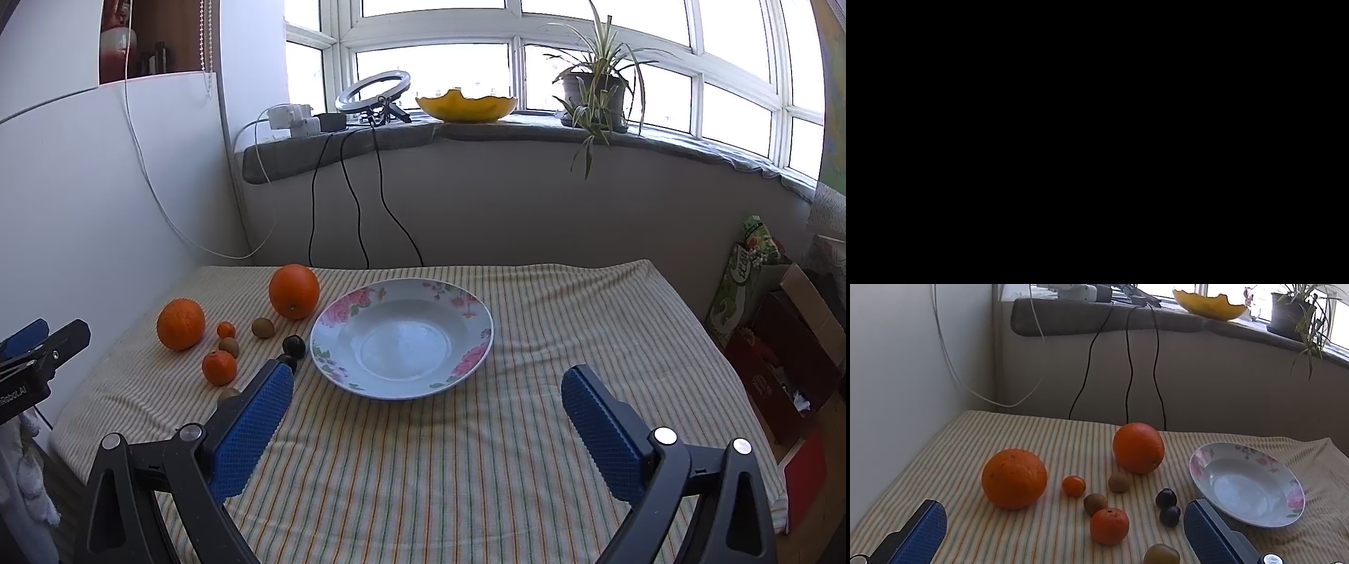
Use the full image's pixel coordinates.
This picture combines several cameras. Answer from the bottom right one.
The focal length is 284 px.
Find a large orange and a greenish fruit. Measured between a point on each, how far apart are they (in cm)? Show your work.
Large orange: at (1014, 479), depth ≈ 27.7 cm
Greenish fruit: at (1161, 560), depth ≈ 21.2 cm
Offset across the image ≈ 14.7 cm
Depth offset = 27.7 - 21.2 = 6.5 cm
Total distance = √(offset across the image² + depth offset²) = √(14.7² + 6.5²) = 16.1 cm
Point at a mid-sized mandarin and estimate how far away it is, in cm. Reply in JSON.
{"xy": [1109, 526], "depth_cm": 24.7}
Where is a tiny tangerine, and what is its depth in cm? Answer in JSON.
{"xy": [1074, 485], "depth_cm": 31.9}
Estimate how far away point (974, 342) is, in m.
0.521
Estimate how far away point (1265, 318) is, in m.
1.054
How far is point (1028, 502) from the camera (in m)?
0.285
